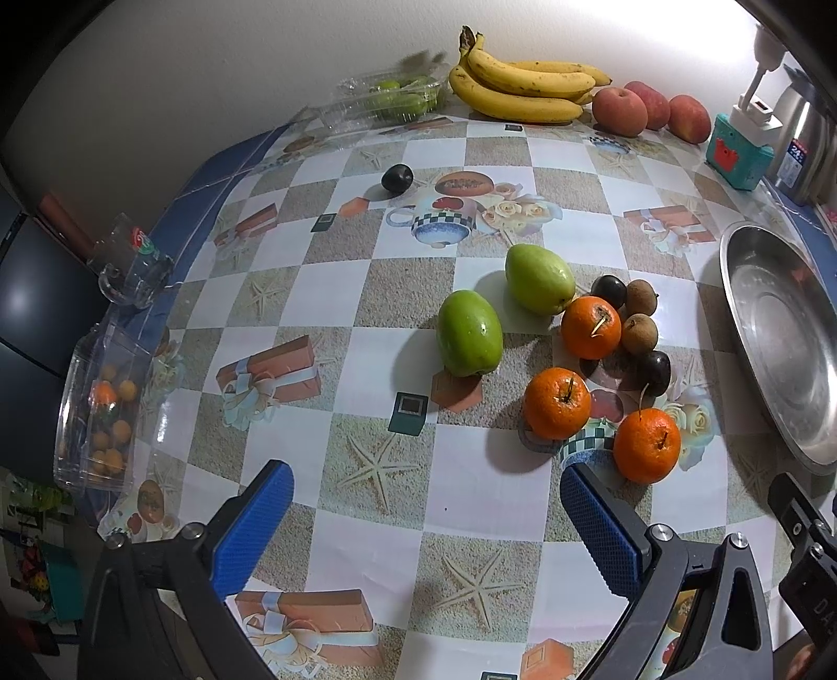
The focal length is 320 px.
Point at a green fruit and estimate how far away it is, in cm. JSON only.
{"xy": [469, 333], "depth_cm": 16.6}
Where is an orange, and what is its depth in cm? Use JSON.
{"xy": [556, 400], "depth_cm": 14.9}
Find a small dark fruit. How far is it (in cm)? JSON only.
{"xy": [396, 180], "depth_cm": 25.5}
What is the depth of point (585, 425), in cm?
16.8
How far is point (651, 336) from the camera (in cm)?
15.8
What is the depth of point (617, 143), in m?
0.258
